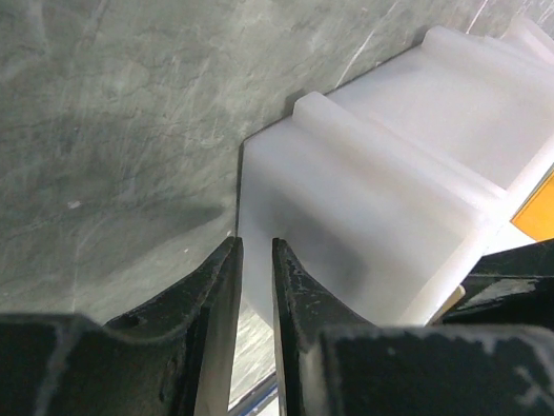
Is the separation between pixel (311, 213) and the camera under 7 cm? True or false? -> False.
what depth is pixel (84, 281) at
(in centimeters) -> It's roughly 12.3 cm from the lens.
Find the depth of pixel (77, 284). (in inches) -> Pixel (77, 284) sits about 4.8 in away.
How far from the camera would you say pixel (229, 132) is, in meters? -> I'd say 0.131 m.
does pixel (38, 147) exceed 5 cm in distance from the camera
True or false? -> True.
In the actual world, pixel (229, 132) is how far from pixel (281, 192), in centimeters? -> Roughly 2.6 cm in a straight line.
